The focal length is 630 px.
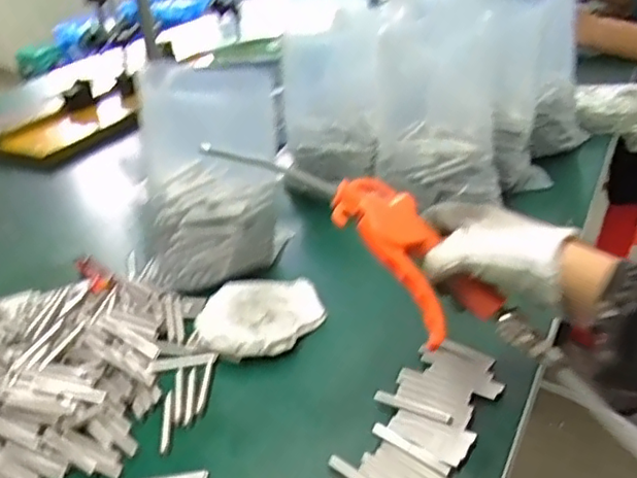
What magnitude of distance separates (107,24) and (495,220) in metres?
1.05

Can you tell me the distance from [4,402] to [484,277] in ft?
1.23

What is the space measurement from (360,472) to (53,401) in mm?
246

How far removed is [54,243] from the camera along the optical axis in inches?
43.19

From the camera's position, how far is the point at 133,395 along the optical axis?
0.50 meters

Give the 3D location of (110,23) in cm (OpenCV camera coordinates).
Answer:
(-40.6, -42.3, 122.9)

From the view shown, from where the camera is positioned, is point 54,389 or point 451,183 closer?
point 54,389

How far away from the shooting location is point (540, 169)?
787 mm

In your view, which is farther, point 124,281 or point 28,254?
point 28,254

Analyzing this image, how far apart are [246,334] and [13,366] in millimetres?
192

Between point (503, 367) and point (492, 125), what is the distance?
303 millimetres

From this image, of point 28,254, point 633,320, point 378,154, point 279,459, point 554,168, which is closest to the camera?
point 633,320

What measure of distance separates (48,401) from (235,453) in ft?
0.51

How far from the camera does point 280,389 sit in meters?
0.50

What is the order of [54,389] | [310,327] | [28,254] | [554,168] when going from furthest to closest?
[28,254]
[554,168]
[310,327]
[54,389]

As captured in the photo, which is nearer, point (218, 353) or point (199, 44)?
point (218, 353)

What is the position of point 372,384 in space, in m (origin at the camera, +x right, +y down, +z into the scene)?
(0.042, 0.114, 0.489)

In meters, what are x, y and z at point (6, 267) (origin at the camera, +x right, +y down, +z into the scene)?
(-0.546, 0.050, 1.101)

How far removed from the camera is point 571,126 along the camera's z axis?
85.3 cm

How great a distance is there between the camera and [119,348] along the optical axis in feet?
1.80

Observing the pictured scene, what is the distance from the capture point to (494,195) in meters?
0.71

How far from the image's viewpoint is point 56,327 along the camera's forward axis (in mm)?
554

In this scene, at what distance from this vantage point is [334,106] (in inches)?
30.45
